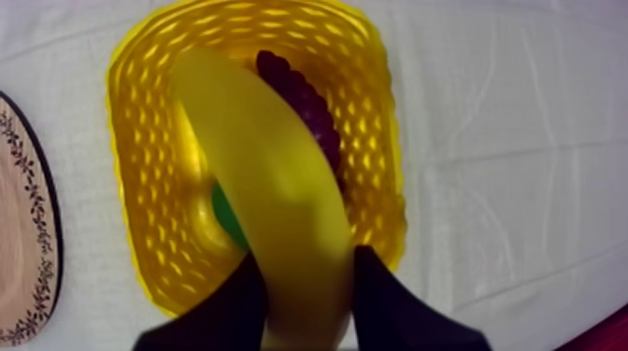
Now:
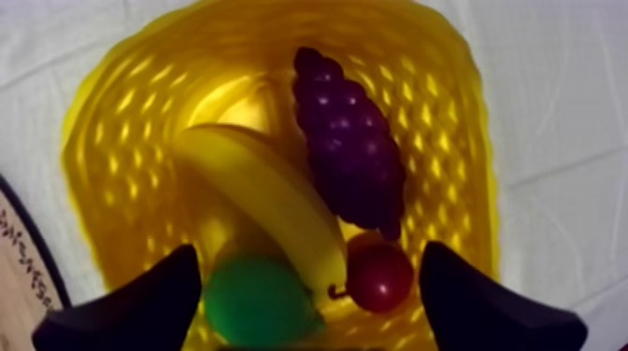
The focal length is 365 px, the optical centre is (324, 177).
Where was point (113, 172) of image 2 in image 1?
[132, 99]
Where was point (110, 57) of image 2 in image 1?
[151, 17]
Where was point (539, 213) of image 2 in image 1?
[465, 193]
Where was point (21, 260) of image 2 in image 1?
[26, 187]
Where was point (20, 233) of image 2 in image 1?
[31, 163]
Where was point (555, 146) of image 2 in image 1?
[480, 137]
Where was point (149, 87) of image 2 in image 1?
[167, 47]
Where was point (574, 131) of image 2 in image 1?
[499, 127]
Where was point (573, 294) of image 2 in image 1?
[503, 277]
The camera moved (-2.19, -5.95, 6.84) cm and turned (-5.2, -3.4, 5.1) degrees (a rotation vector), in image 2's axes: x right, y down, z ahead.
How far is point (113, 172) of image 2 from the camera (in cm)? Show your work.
Same point in image 1: (132, 99)
Lens distortion: too large to triangulate
Estimated depth ≈ 14.8 cm
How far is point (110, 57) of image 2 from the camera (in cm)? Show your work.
Same point in image 1: (151, 17)
Lens distortion: too large to triangulate
Estimated depth ≈ 11.6 cm
